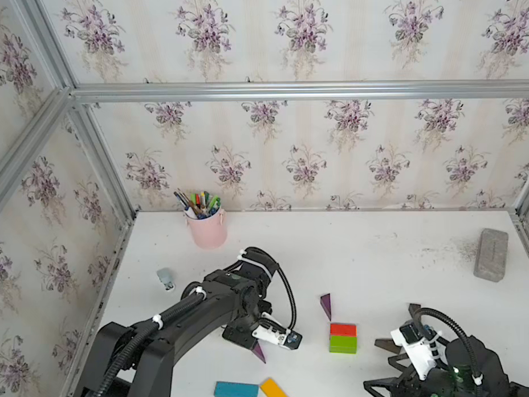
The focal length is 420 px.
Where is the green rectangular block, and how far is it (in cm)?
(337, 343), 93.9 cm
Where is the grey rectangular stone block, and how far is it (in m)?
(490, 258), 1.085 m
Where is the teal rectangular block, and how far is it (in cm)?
(249, 392), 88.5 cm
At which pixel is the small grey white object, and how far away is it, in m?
(166, 276), 1.031 m
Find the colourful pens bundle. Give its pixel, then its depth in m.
(204, 205), 1.091 m
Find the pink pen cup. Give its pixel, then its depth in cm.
(207, 232), 108.3 cm
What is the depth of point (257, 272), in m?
0.74
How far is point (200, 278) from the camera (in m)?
1.07
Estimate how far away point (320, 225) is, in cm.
120.3
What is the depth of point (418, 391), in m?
0.66
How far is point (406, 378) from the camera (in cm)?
66.1
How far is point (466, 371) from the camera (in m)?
0.58
